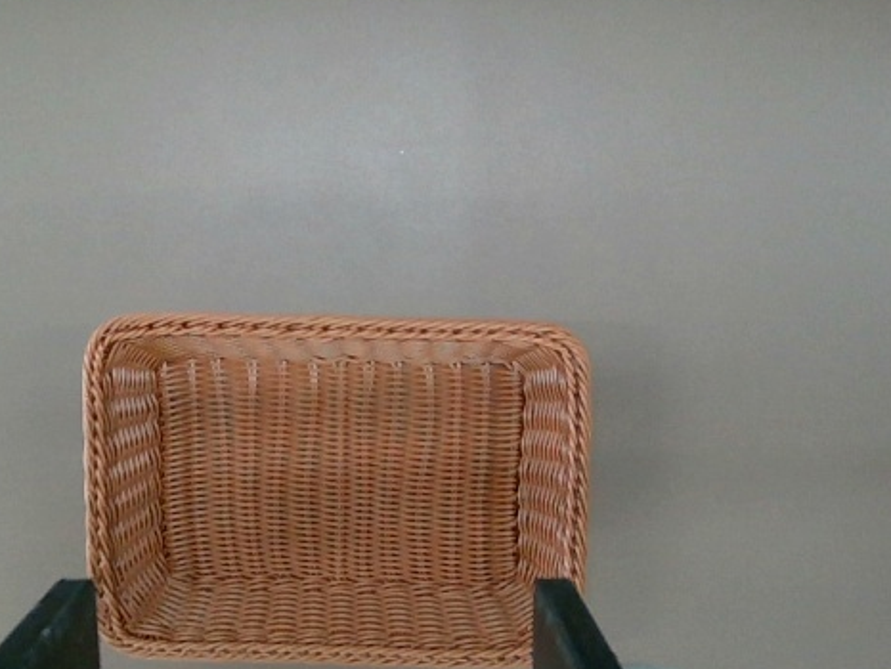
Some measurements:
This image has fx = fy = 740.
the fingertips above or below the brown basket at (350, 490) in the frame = below
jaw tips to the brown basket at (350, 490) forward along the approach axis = 15.3 in
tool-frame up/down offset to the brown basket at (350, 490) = down 4.1 in
